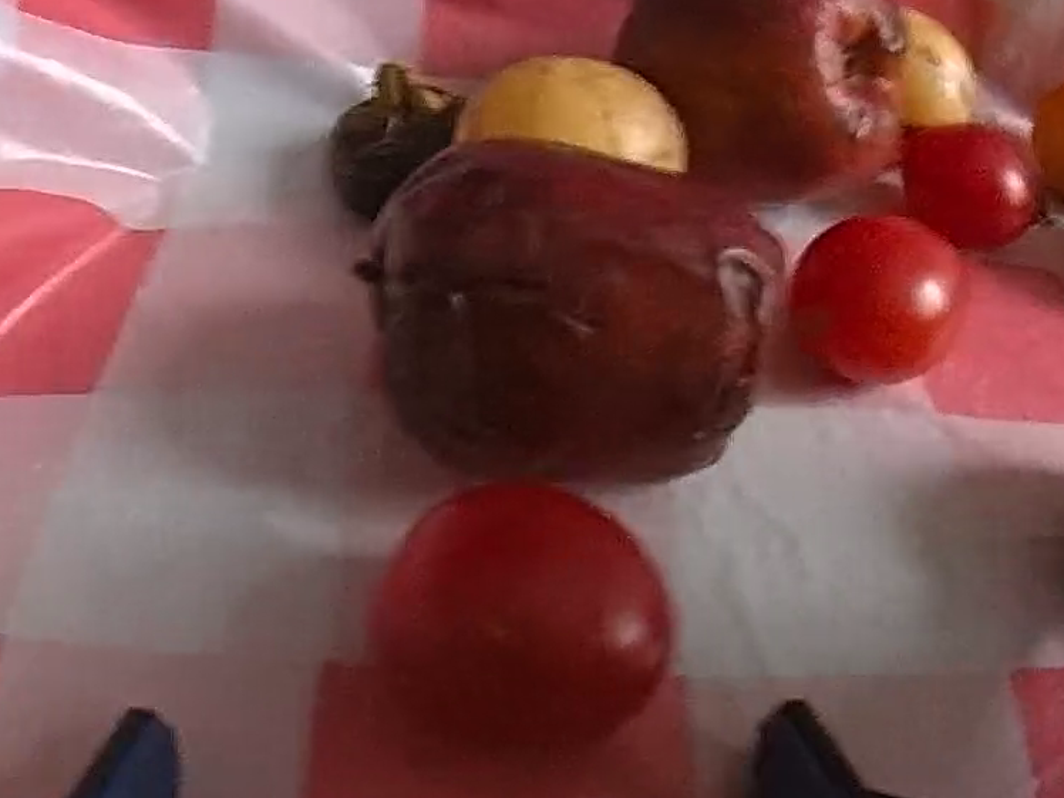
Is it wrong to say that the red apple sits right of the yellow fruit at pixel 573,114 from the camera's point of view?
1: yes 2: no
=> 2: no
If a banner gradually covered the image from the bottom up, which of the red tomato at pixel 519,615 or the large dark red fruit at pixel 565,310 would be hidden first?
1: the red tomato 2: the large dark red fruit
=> 1: the red tomato
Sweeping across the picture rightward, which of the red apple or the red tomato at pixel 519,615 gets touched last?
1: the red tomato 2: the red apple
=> 2: the red apple
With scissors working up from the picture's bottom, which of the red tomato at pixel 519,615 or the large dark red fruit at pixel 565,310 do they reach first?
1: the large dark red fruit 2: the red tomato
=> 2: the red tomato
